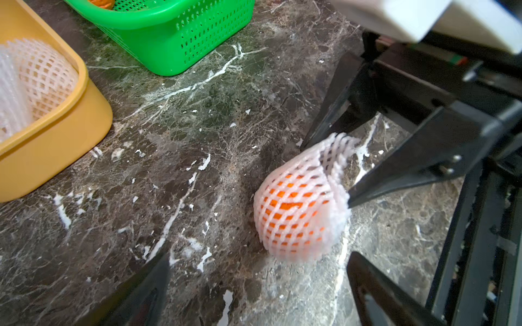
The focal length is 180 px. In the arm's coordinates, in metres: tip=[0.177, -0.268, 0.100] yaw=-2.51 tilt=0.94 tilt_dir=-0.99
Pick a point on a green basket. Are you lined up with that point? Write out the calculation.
Green basket: pixel (167, 32)
Spot straight below the gripper: (251, 259)
Gap right in the image ≈ -0.092 m
Gap up in the image ≈ 0.204 m
Image right, in the arm's axes = (cos(yaw), sin(yaw)) = (cos(-2.51), sin(-2.51)) = (-0.807, -0.590)
Image up, in the arm's axes = (-sin(yaw), cos(yaw)) = (0.590, -0.807)
Move = gap right × image right + gap up × image up = -0.092 × (-0.807, -0.590) + 0.204 × (0.590, -0.807) = (0.195, -0.110) m
New position = tip + move = (0.177, -0.268) + (0.195, -0.110) = (0.372, -0.378) m
Distance to move = √(0.195² + (-0.110)²) = 0.224 m
Lined up (within 0.02 m)? 0.224 ≥ 0.02, so no
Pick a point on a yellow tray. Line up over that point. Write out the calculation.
Yellow tray: pixel (42, 150)
Spot straight below the gripper: (251, 259)
Gap right in the image ≈ -0.189 m
Gap up in the image ≈ 0.084 m
Image right, in the arm's axes = (cos(yaw), sin(yaw)) = (cos(-2.51), sin(-2.51)) = (-0.807, -0.590)
Image up, in the arm's axes = (-sin(yaw), cos(yaw)) = (0.590, -0.807)
Move = gap right × image right + gap up × image up = -0.189 × (-0.807, -0.590) + 0.084 × (0.590, -0.807) = (0.202, 0.044) m
New position = tip + move = (0.177, -0.268) + (0.202, 0.044) = (0.379, -0.224) m
Distance to move = √(0.202² + 0.044²) = 0.207 m
Lined up before moving (within 0.02 m)? 0.207 ≥ 0.02, so no
